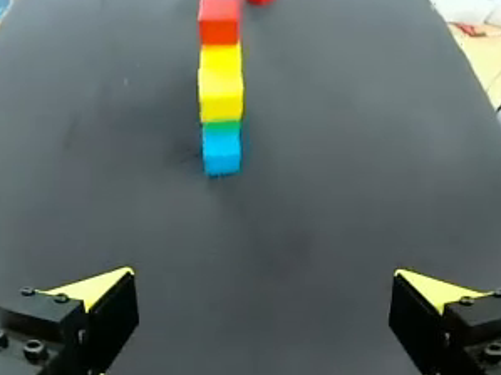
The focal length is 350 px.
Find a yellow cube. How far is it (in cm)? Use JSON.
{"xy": [218, 87], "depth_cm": 25.1}
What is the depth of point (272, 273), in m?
0.271
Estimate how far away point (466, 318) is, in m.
0.065
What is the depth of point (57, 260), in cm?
25.7
